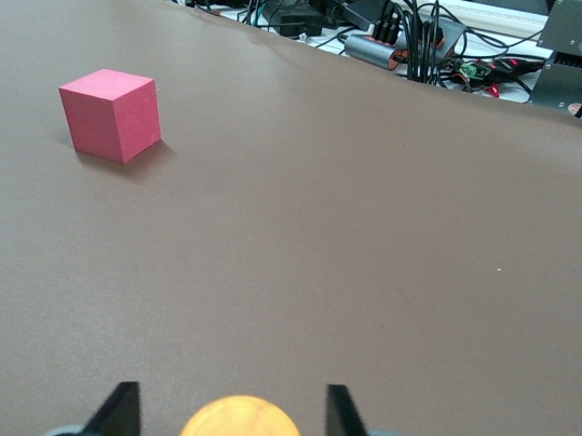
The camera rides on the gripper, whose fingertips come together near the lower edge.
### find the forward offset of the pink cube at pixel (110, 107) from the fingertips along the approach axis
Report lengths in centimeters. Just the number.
19.7

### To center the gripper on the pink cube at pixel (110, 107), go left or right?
left

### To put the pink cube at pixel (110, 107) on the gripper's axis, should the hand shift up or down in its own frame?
up

